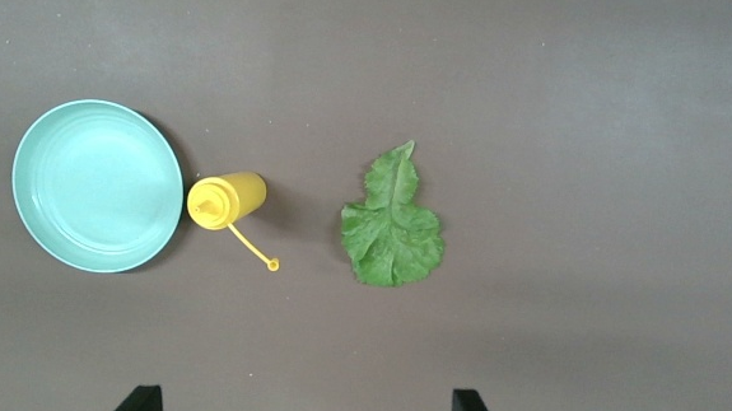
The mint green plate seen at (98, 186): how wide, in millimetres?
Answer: I'd estimate 201 millimetres.
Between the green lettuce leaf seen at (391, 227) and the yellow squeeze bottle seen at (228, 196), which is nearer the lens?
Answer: The yellow squeeze bottle is closest.
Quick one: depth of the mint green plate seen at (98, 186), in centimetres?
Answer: About 57.8 centimetres.
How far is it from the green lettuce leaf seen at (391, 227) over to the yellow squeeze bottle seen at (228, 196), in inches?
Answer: It's about 8.2 inches.
